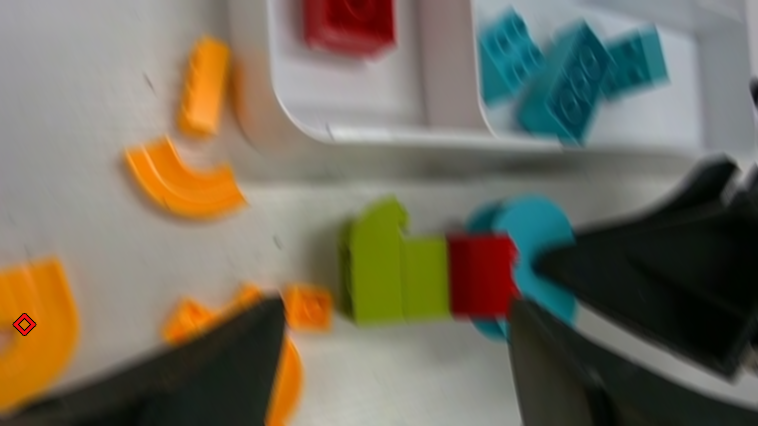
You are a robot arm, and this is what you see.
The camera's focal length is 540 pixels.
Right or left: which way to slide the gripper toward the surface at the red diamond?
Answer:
left
